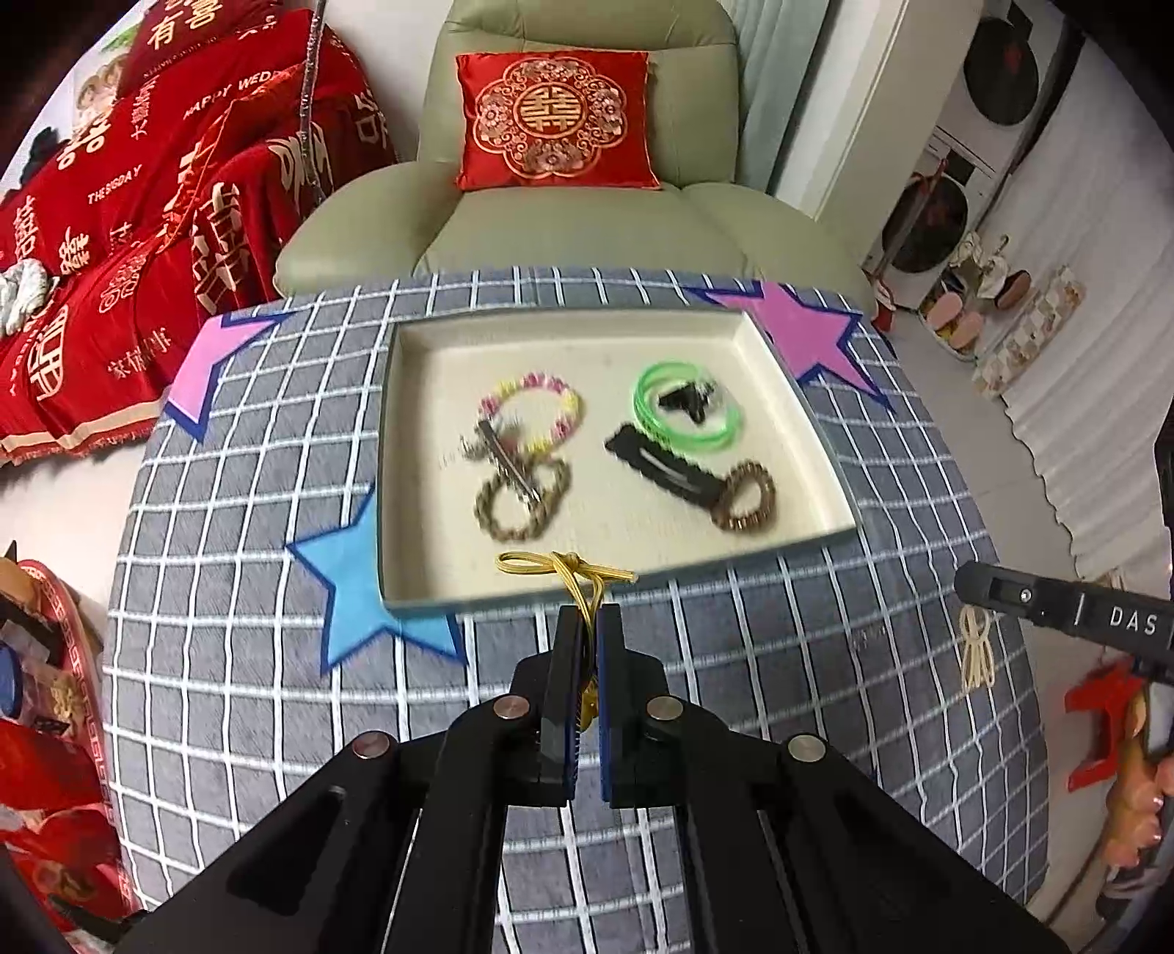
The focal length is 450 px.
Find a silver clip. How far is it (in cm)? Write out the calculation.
Location: (507, 465)
Edges: (477, 423), (537, 505)
Apparent span = √((537 − 477)² + (505 − 423)²) = 102 px
Physical span ≈ 6.1 cm
Distance = focal length × physical span ÷ apparent span = 450 × 6.1 ÷ 102 = 26.9 cm
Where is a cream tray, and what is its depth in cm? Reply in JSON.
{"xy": [613, 514], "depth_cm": 27.3}
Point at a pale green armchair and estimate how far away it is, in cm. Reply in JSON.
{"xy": [401, 220], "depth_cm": 55.8}
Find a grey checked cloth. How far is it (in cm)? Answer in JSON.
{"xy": [837, 641], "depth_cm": 25.3}
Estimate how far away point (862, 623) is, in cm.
26.1
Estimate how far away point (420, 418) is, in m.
0.289
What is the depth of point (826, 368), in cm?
38.8
